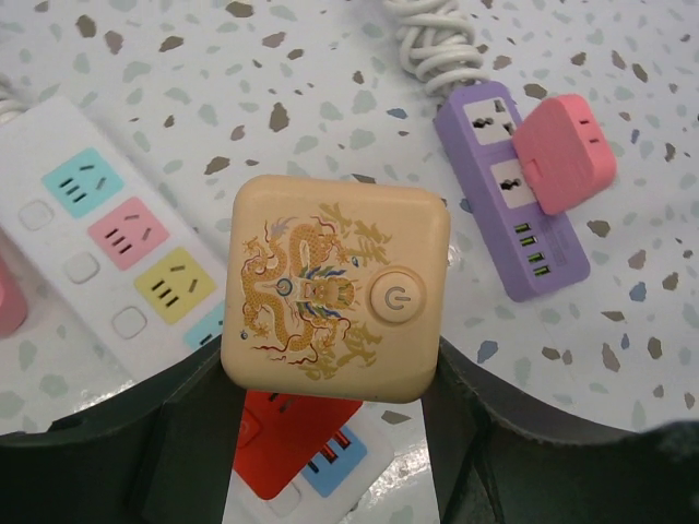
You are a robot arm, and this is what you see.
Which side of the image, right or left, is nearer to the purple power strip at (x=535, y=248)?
right

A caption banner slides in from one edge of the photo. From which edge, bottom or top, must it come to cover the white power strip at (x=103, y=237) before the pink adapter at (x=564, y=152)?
bottom

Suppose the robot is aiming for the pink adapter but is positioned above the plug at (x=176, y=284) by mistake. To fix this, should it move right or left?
right

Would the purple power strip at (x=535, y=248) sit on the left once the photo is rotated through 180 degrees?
yes

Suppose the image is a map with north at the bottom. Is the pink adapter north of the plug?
no

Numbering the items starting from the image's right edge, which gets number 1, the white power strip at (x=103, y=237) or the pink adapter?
the pink adapter

